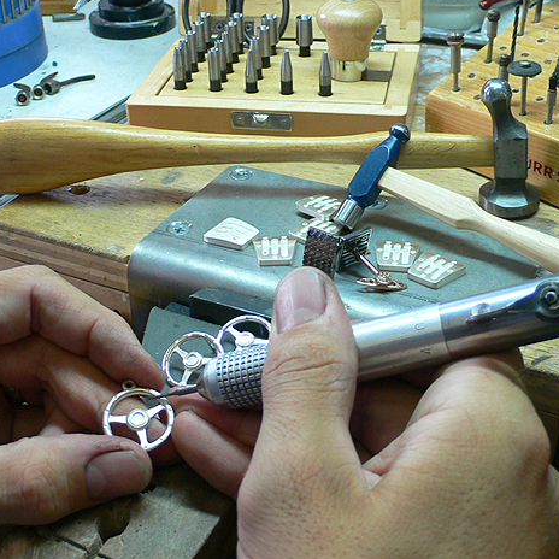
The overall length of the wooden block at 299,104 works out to one hundred forty millimetres.
